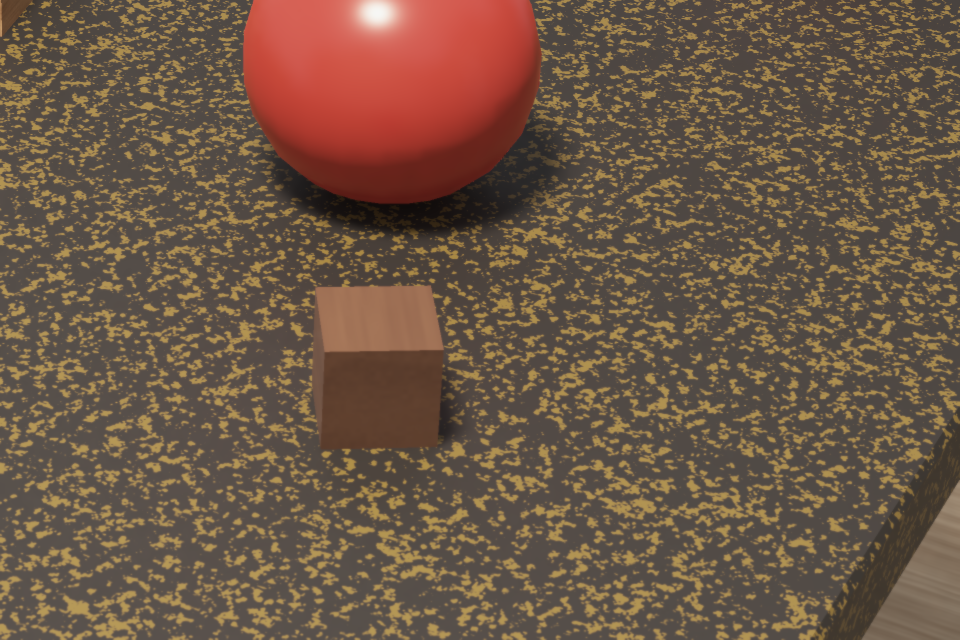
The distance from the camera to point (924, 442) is 75.5 centimetres.
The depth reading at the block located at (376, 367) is 72.4 centimetres.
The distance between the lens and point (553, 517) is 71.8 centimetres.
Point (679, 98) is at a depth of 90.2 centimetres.
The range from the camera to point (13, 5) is 91.3 centimetres.
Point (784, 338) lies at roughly 79.2 centimetres from the camera.
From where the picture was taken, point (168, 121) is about 87.0 centimetres away.
